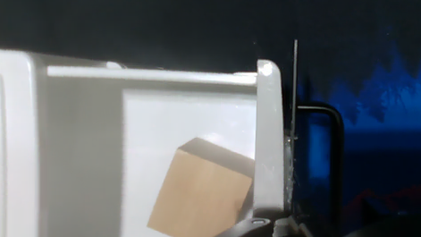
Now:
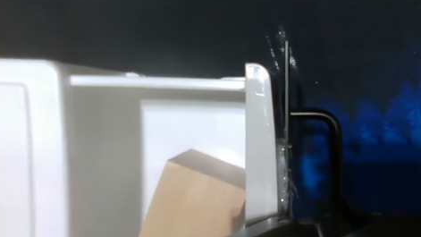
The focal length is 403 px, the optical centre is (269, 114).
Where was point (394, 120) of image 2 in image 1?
[367, 101]
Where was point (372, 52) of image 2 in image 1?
[345, 34]
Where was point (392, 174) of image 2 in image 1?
[366, 154]
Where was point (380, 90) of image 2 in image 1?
[353, 72]
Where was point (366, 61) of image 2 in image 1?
[339, 42]
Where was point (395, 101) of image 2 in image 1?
[368, 82]
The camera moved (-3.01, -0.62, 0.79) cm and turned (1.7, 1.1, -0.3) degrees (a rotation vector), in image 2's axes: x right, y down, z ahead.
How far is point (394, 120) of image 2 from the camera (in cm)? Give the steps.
Same point in image 1: (367, 101)
Lens distortion: small
Corrected for the turn = (367, 101) rotated by (-1.7, -1.1, 0.3) degrees = (359, 113)
Shift in x = 359 - 394 = -35 px
Pixels from centre = 359 - 269 = 90 px
Depth = (focal length × move right - pixels from centre × move ahead) / shift = (403 × (-3.01) - 90 × 0.79) / (-35) = (-1213.03 - 71.1) / (-35) = -1284.13 / (-35) = 36.7 cm
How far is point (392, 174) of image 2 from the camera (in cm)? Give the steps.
Same point in image 1: (366, 154)
Lens distortion: small
Corrected for the turn = (366, 154) rotated by (-1.7, -1.1, 0.3) degrees = (358, 166)
Shift in x = 358 - 392 = -34 px
Pixels from centre = 358 - 269 = 89 px
Depth = (focal length × move right - pixels from centre × move ahead) / shift = (403 × (-3.01) - 89 × 0.79) / (-34) = (-1213.03 - 70.31) / (-34) = -1283.34 / (-34) = 37.7 cm
